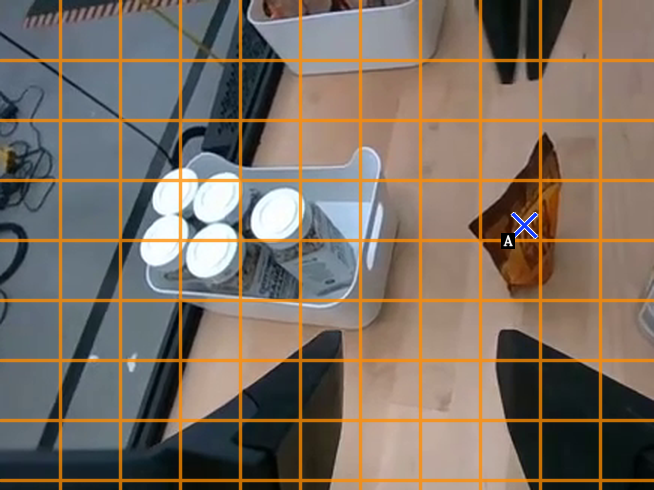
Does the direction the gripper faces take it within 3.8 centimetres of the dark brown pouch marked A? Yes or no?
No.
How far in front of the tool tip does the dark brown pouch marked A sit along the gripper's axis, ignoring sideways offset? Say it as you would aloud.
Twenty-one centimetres.
